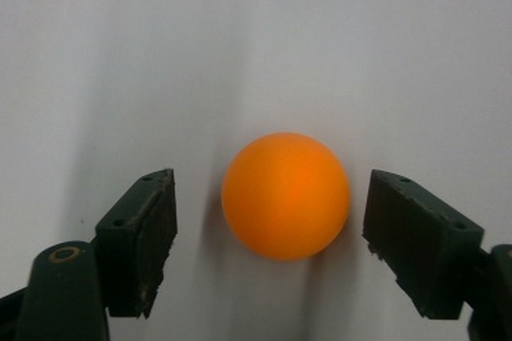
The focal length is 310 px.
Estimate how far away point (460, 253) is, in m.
0.064
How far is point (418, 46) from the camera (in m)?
0.121
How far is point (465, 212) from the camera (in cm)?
11.2
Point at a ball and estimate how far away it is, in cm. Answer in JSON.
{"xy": [285, 193], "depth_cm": 8.4}
